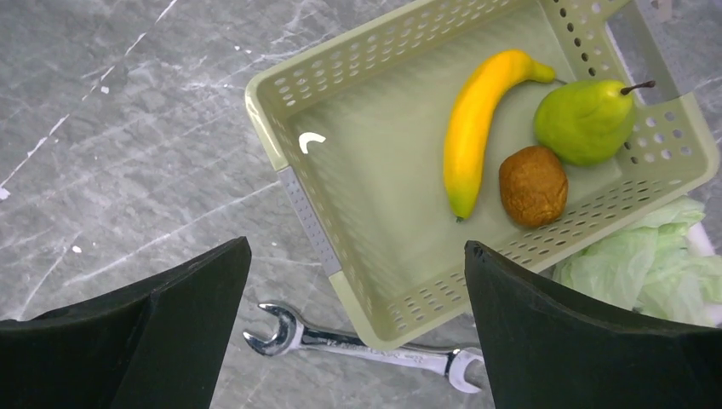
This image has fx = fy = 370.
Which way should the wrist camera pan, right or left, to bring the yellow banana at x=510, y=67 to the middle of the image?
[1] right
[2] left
[1] right
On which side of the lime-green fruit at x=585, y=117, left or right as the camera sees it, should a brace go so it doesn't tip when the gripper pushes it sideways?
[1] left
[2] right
[2] right
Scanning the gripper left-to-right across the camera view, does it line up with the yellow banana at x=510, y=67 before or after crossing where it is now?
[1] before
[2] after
[2] after
